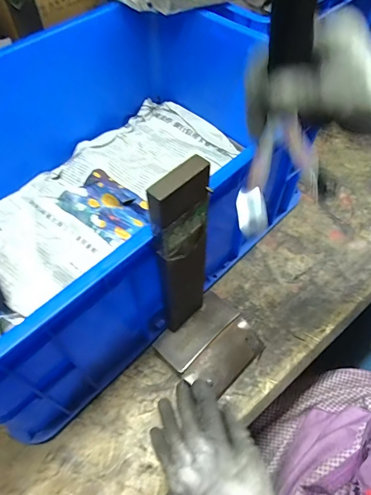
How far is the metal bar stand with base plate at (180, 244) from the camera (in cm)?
33.3
